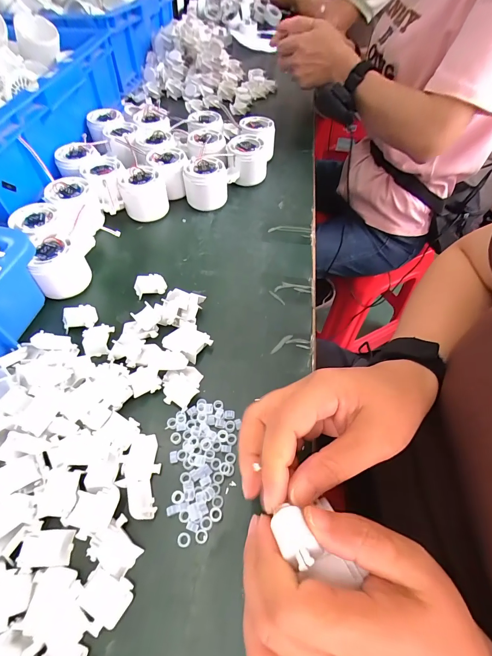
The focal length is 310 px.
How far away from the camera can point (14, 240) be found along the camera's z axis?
284mm

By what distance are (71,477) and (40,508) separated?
0.03 m

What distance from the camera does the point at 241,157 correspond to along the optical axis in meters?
0.45

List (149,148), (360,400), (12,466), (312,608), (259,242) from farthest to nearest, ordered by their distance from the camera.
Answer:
(149,148)
(259,242)
(12,466)
(360,400)
(312,608)

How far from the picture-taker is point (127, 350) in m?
0.31

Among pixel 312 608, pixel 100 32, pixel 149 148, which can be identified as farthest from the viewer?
pixel 100 32

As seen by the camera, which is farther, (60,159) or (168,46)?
(168,46)

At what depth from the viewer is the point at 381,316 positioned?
1.27 m

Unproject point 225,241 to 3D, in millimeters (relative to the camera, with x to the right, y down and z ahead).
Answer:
(-27, -114, 412)

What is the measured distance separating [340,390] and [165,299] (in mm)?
223

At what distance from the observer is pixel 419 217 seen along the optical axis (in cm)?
67.9

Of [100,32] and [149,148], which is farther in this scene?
[100,32]

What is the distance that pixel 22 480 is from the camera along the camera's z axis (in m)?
0.24

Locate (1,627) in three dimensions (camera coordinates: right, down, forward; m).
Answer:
(-0.143, 0.175, 0.183)

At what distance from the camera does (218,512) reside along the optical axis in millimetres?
233

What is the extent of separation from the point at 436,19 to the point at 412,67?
77mm

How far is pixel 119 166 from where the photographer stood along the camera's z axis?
41.9 centimetres

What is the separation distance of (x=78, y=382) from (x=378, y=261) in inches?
26.71

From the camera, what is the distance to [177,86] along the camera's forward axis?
65.3 centimetres

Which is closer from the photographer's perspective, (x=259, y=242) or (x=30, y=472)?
(x=30, y=472)

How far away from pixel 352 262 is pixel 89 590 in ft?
2.31

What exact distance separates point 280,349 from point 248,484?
0.489 feet

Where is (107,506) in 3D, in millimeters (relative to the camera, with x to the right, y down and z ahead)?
(-100, 129, 226)
